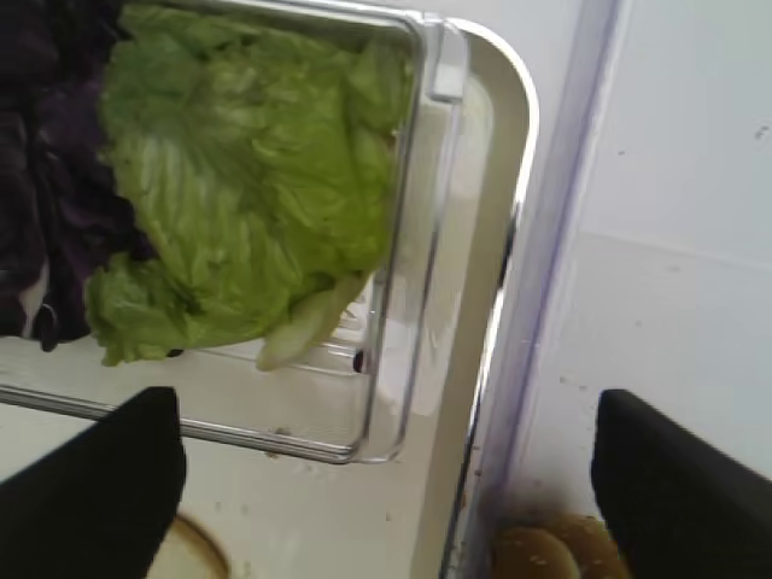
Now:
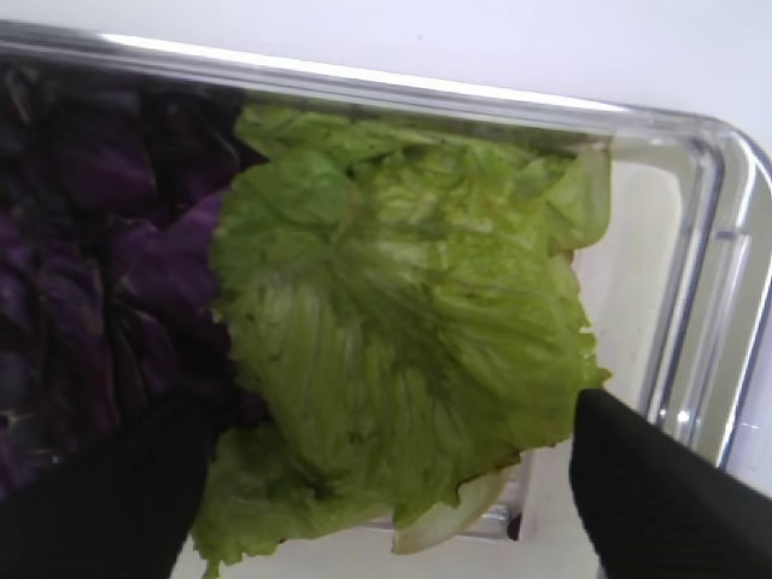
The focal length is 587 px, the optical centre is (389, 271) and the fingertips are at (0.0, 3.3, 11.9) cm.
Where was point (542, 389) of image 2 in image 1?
[336, 221]
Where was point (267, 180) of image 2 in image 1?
[133, 55]
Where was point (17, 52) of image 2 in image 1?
out of view
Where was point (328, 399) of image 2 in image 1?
[190, 231]
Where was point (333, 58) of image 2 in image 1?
out of view
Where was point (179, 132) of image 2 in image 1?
[77, 20]
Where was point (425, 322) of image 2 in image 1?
[253, 170]
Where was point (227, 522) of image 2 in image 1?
[119, 322]
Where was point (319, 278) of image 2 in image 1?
[177, 134]
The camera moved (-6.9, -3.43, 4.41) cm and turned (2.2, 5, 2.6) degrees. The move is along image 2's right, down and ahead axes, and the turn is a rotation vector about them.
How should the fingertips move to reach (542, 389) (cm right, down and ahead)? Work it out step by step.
Match in image 1: (336, 221)
Lens distortion: small
Without the rotation = (336, 221) rotated by (-2.2, -5, -2.6) degrees = (282, 247)
Shift in x = 282 - 542 = -260 px
Pixels from centre = 282 - 389 = -107 px
Depth = (focal length * move right - pixels from centre * move ahead) / shift = (587 * (-6.9) - (-107) * 4.41) / (-260) = (-4050.3 - (-471.87)) / (-260) = -3578.43 / (-260) = 13.8 cm
Right of the camera = (x - centre x) * depth / focal length = (542 - 389) * 13.8 / 587 = 3.6 cm
Down from the camera = (y - centre y) * depth / focal length = (389 - 271) * 13.8 / 587 = 2.8 cm
From the fingertips = (right, down, depth) - fingertips = (3.6, 2.8, 13.8) - (0.0, 3.3, 11.9) = (3.6, -0.5, 1.9) cm
Would closing now pinch that exact spot? no
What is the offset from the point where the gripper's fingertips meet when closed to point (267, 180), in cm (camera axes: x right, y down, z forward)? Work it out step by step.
Match in image 1: (133, 55)
Lens distortion: small
Without the rotation = (133, 55) rotated by (-2.2, -5, -2.6) degrees = (64, 85)
Shift in x = 64 - 267 = -203 px
Pixels from centre = 64 - 389 = -325 px
Depth = (focal length * move right - pixels from centre * move ahead) / shift = (587 * (-6.9) - (-325) * 4.41) / (-203) = (-4050.3 - (-1433.25)) / (-203) = -2617.05 / (-203) = 12.9 cm
Right of the camera = (x - centre x) * depth / focal length = (267 - 389) * 12.9 / 587 = -2.7 cm
Down from the camera = (y - centre y) * depth / focal length = (180 - 271) * 12.9 / 587 = -2.0 cm
From the fingertips = (right, down, depth) - fingertips = (-2.7, -2.0, 12.9) - (0.0, 3.3, 11.9) = (-2.7, -5.3, 1.0) cm
Would closing now pinch that exact spot? no
